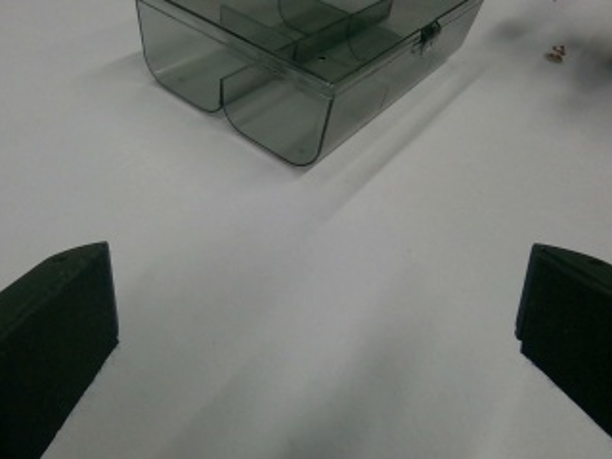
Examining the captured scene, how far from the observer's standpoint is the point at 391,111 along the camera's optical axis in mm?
256

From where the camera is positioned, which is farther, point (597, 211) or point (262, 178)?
point (597, 211)

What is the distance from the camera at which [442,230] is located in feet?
0.651

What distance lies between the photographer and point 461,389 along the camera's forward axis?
0.149 meters

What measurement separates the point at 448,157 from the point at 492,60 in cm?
14.1

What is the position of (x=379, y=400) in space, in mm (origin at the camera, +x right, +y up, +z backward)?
(25, -58, -142)

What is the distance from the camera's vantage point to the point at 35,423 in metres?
0.059

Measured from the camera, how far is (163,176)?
0.627 feet

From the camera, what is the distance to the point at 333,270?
0.173 m

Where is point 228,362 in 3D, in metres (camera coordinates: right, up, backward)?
(-0.027, -0.046, -0.141)

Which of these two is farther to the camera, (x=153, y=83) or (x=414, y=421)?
(x=153, y=83)

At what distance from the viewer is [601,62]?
35.2 centimetres

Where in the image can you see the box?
(305, 65)

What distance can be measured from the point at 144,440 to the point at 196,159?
0.127 m

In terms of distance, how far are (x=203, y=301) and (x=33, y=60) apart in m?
0.194

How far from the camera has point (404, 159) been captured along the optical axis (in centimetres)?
22.9

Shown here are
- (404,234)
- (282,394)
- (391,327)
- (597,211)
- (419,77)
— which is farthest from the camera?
(419,77)

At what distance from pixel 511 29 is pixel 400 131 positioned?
209mm
